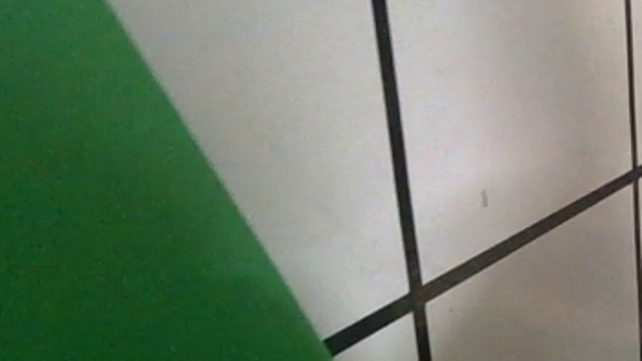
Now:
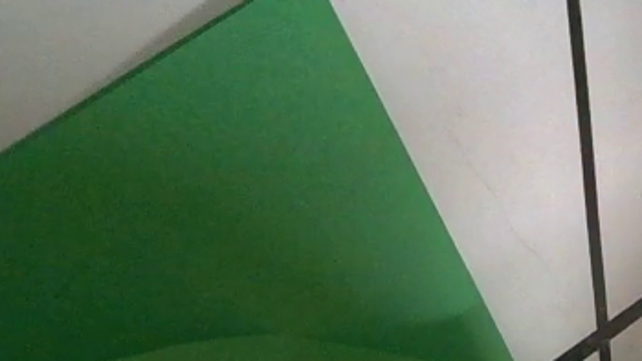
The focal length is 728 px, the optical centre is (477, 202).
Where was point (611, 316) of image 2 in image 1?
[426, 279]
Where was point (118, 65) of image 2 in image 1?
out of view
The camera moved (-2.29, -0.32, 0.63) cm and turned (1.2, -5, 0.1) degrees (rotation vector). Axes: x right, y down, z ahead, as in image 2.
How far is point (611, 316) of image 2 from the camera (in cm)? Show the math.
Same point in image 1: (426, 279)
Lens distortion: small
Corrected for the turn = (426, 279) rotated by (-1.2, 5, -0.1) degrees = (490, 294)
Shift in x = 490 - 611 = -121 px
Pixels from centre = 490 - 477 = 13 px
Depth = (focal length * move right - pixels from centre * move ahead) / shift = (728 * (-2.29) - 13 * 0.63) / (-121) = (-1667.12 - 8.19) / (-121) = -1675.31 / (-121) = 13.8 cm
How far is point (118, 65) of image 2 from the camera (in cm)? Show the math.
Same point in image 1: out of view, so can't triangulate
Estimated depth ≈ 6.8 cm
